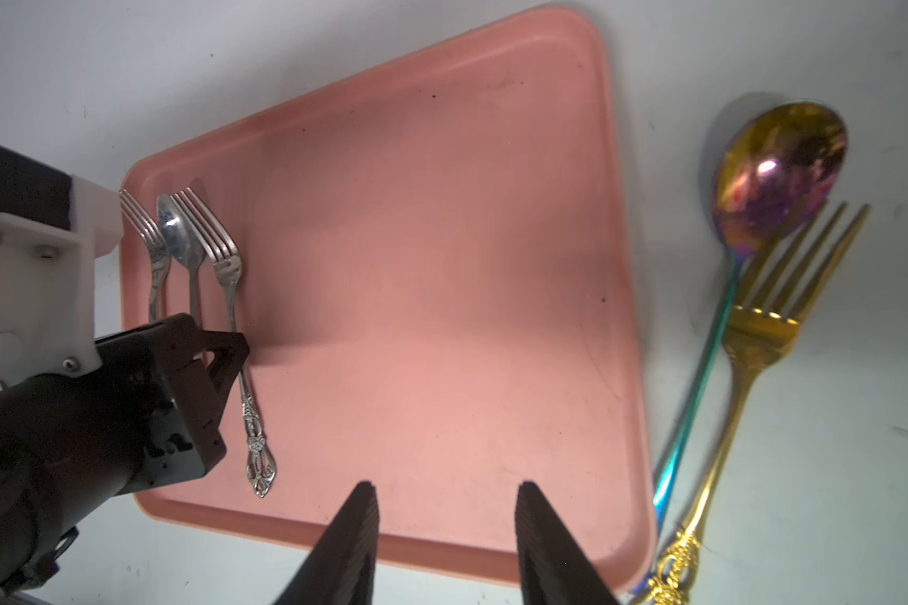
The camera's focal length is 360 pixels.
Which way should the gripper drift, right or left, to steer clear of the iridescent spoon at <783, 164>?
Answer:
left
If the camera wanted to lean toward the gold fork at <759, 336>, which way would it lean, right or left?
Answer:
right
